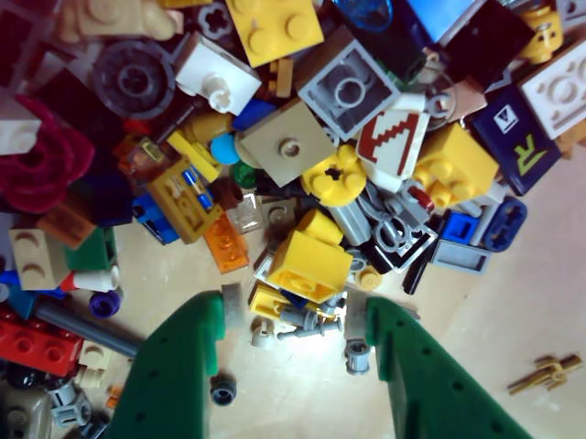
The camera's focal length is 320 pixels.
Q: In this photo, does the point at <37, 367> lie less than 6 centimetres from the point the shot was taken from?
A: No.
Q: Does this frame include the yellow Lego brick?
A: Yes.
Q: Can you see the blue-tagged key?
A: No.
